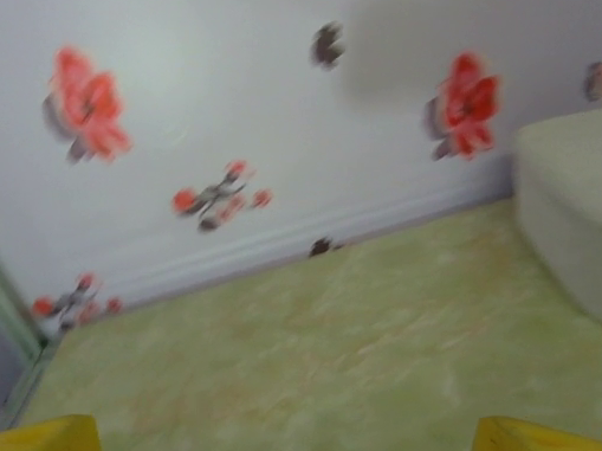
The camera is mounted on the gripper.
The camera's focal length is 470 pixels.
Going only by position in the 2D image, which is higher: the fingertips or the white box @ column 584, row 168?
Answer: The white box @ column 584, row 168.
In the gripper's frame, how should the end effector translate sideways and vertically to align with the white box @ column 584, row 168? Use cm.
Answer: 24.0 cm to the right / 4.0 cm down.
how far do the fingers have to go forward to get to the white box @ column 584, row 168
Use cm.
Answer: 29.9 cm.
